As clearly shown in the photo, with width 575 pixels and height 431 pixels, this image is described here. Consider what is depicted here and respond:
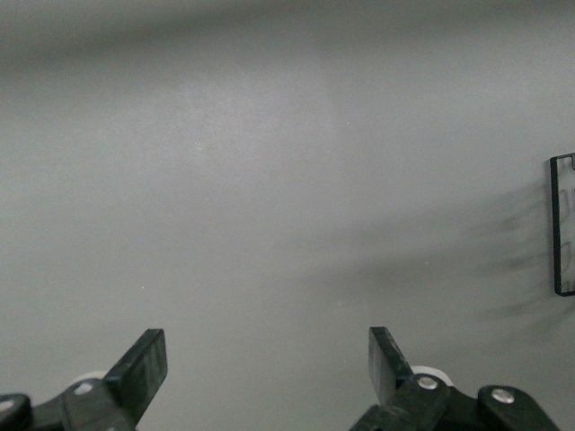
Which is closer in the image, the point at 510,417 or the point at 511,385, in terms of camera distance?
the point at 510,417

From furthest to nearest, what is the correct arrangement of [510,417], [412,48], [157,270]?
[157,270] → [412,48] → [510,417]

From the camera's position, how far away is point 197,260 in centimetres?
57.2

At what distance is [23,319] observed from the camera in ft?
1.961

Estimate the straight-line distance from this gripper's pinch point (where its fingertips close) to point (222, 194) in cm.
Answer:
41.3

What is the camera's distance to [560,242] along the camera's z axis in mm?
549

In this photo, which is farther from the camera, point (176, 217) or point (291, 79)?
point (176, 217)

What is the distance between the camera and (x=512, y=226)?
1.804 feet

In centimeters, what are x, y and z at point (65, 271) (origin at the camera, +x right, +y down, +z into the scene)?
(-37.9, 8.8, 58.1)

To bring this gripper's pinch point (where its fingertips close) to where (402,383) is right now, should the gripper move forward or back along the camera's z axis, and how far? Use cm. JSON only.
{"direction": "back", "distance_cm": 5.5}

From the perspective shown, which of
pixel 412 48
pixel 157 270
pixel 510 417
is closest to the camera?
pixel 510 417

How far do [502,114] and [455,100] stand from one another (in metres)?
0.075

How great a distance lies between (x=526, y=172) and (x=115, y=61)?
65.3 cm

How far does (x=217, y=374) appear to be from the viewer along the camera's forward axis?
606mm

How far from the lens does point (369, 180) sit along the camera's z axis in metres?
0.543

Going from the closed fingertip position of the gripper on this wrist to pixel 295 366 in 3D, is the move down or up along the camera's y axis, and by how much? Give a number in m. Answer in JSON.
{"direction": "down", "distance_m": 0.193}

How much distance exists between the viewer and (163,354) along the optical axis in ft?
0.498

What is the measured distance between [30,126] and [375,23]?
0.552 metres

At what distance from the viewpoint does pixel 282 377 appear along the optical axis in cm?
60.4

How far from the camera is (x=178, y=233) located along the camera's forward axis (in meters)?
0.565

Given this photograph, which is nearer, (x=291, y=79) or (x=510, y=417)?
(x=510, y=417)

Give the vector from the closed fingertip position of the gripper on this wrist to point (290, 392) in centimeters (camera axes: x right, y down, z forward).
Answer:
(1.1, 24.3, 44.5)

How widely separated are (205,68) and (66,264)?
0.395 metres

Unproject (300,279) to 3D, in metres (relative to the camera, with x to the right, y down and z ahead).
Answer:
(0.017, 0.099, 0.573)

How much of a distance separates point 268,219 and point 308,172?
98mm

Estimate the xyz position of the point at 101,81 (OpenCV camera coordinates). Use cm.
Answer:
(-28.8, -21.1, 52.8)

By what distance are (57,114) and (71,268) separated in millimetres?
251
